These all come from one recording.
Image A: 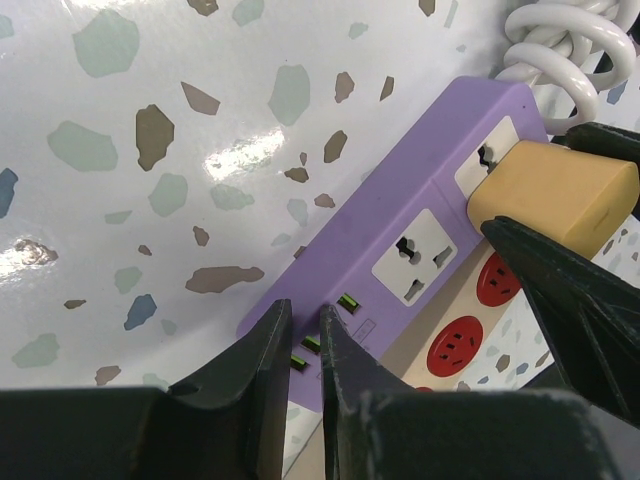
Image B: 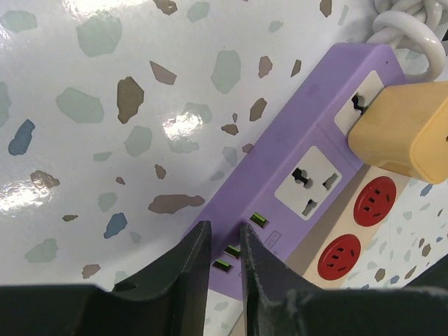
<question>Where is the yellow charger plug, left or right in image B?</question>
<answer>right</answer>
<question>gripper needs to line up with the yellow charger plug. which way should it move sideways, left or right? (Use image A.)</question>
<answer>right</answer>
